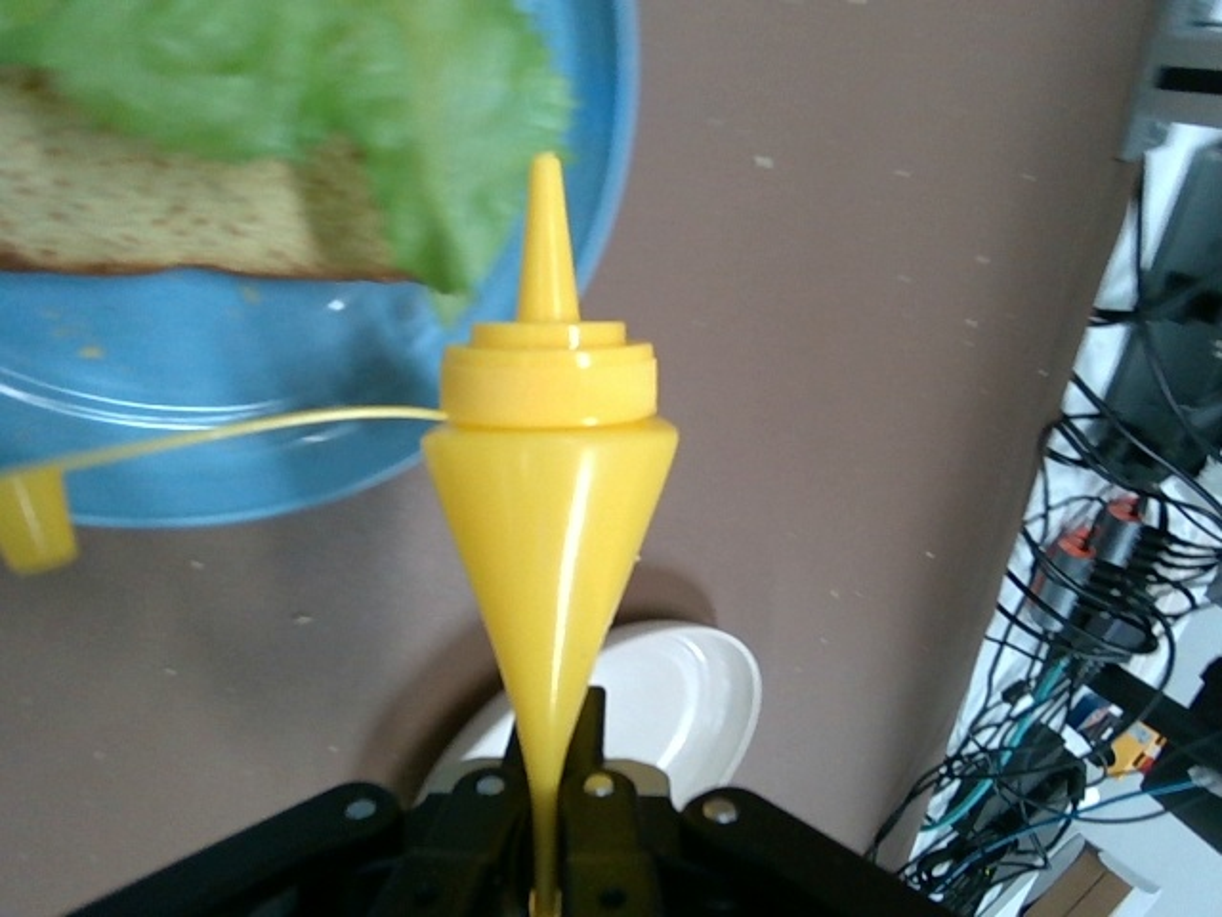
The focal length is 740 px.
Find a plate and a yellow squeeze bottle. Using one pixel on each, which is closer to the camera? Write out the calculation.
Plate: at (111, 362), depth ~ 17.7 cm
Yellow squeeze bottle: at (548, 459), depth ~ 11.3 cm
Depths: 11.3 < 17.7
Closer to the camera: yellow squeeze bottle
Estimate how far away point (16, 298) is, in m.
0.16
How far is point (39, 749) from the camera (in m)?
0.22
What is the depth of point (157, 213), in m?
0.15
